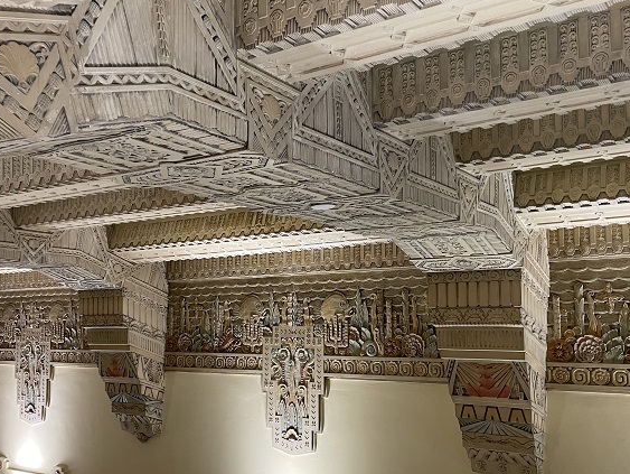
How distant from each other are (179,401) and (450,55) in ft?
12.9

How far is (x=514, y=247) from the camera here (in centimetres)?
326

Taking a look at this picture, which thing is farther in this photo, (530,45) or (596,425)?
(596,425)

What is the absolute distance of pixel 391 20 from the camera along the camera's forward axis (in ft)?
5.29

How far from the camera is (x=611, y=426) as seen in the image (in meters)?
3.59

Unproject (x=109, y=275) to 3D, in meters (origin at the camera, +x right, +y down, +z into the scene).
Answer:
(-1.38, 0.26, 4.86)

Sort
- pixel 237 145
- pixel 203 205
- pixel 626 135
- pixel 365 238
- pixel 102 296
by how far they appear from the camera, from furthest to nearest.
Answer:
1. pixel 102 296
2. pixel 365 238
3. pixel 203 205
4. pixel 626 135
5. pixel 237 145

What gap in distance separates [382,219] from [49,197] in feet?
4.59

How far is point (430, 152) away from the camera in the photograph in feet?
8.77

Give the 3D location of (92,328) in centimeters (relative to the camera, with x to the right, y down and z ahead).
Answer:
(-160, 66, 521)

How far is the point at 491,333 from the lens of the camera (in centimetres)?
353

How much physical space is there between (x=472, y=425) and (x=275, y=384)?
1530 mm

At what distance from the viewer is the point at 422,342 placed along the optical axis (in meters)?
4.22

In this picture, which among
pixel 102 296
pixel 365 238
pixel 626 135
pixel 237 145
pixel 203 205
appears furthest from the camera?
pixel 102 296

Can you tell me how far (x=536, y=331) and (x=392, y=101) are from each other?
71.0 inches

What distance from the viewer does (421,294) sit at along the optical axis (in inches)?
167

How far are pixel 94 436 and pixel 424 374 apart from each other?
3.05 m

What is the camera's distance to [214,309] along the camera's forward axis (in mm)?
5267

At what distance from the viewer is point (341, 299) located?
4.56 metres

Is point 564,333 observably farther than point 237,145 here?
Yes

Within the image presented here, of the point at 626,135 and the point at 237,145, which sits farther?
the point at 626,135

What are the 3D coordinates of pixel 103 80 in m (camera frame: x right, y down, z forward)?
(-0.42, -0.31, 1.47)

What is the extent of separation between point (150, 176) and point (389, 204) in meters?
0.88
